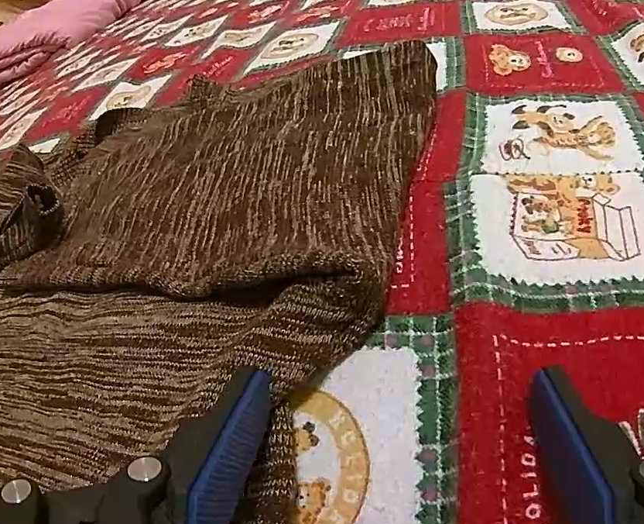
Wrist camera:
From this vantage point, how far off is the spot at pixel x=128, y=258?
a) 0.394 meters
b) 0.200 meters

b

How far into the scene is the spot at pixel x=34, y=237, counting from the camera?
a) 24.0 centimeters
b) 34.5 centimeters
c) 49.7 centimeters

a

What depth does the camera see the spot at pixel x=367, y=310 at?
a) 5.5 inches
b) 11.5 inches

a

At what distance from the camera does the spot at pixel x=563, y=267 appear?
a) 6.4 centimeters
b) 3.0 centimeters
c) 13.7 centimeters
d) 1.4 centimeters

c

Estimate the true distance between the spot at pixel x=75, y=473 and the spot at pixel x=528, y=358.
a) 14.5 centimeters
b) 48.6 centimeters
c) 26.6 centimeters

a

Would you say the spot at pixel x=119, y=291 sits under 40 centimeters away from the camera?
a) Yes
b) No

a

